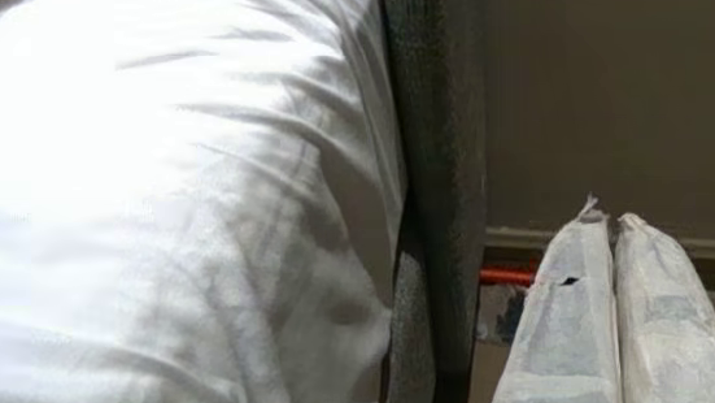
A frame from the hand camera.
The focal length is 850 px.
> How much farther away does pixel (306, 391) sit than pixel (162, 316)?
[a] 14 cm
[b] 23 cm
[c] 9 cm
[c] 9 cm
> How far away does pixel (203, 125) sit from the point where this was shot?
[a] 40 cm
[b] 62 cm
[a] 40 cm
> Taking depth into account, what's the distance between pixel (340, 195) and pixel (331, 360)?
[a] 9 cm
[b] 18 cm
[a] 9 cm
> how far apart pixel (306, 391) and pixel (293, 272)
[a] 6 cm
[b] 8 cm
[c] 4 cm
[a] 6 cm
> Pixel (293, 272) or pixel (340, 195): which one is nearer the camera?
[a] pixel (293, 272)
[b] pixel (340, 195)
[a] pixel (293, 272)
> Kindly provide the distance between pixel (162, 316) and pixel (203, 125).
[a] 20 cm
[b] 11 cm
[b] 11 cm
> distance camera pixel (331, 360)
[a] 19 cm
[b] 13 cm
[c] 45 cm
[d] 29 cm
[c] 45 cm
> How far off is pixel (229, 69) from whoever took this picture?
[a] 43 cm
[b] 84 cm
[a] 43 cm
